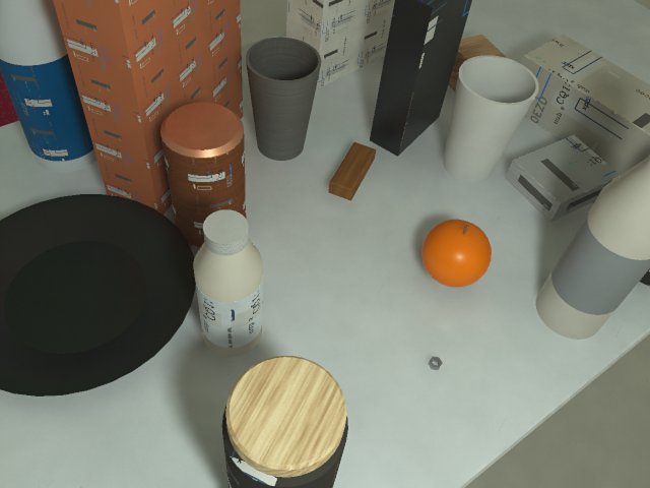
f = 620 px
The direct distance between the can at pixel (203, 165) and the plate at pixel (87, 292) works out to 154 millimetres.
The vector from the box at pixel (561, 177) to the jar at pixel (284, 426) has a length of 431 millimetres.
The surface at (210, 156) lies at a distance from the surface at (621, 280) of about 329 millimetres.
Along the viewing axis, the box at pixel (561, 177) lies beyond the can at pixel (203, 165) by 145 millimetres.
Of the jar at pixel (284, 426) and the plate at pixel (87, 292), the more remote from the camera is the plate.
